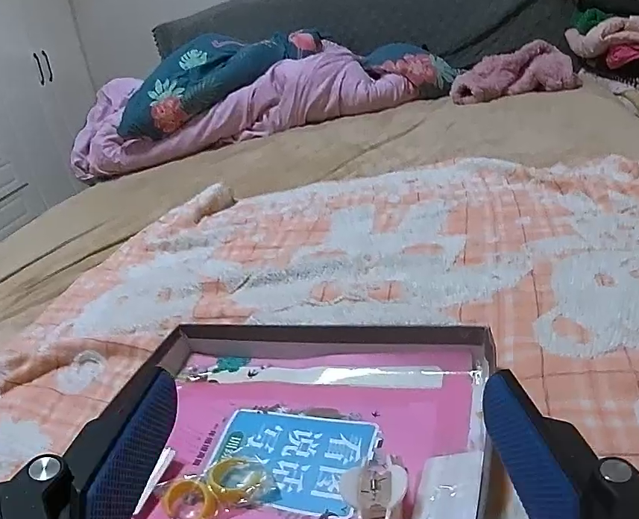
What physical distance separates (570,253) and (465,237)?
140 mm

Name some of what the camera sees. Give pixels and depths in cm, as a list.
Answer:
- pale hair clip (379, 501): 23.2 cm
- earring card (447, 501): 23.0 cm

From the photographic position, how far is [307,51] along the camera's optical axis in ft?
5.774

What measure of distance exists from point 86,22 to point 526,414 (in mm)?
3281

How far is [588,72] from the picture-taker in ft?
4.627

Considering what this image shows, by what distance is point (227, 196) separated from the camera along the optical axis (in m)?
0.907

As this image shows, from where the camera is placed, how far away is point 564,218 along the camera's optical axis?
54.0 centimetres

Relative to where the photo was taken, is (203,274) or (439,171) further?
(439,171)

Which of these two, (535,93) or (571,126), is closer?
(571,126)

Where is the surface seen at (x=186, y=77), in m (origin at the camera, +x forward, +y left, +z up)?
(1.512, 0.484, 0.653)

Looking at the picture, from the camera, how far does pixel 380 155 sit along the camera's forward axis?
38.89 inches

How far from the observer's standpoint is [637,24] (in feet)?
3.675

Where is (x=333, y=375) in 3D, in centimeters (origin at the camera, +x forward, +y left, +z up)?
(38.6, -1.2, -10.0)

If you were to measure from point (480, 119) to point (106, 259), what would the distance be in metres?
0.946

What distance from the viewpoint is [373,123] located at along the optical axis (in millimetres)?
1336

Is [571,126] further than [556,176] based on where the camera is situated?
Yes

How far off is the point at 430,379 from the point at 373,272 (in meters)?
0.197

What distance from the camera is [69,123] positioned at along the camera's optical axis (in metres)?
2.519
